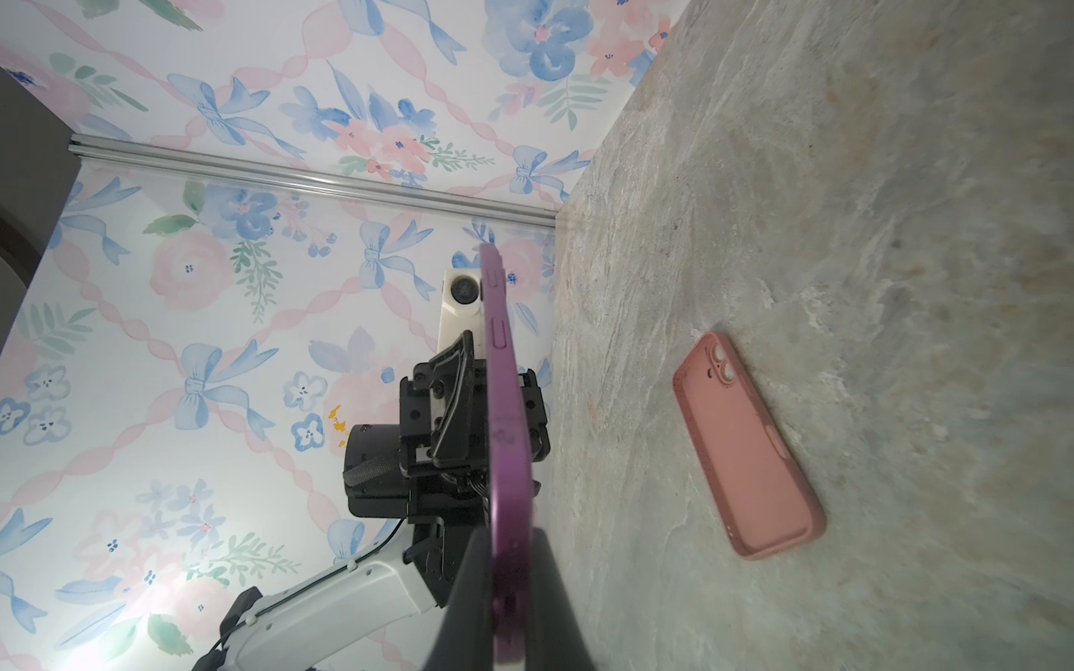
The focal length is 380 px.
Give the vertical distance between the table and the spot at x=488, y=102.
Relative to the table, the height of the spot at x=488, y=102 is 19 cm.

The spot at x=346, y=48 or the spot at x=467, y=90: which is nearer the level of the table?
Of the spot at x=346, y=48 and the spot at x=467, y=90, the spot at x=467, y=90 is lower.

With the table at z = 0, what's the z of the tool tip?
The fingertips are 21 cm off the table.

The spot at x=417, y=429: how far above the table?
Relative to the table, the height of the spot at x=417, y=429 is 24 cm.

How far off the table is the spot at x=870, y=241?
The spot at x=870, y=241 is 0 cm above the table.

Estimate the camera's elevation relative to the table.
The camera is 23 cm above the table.

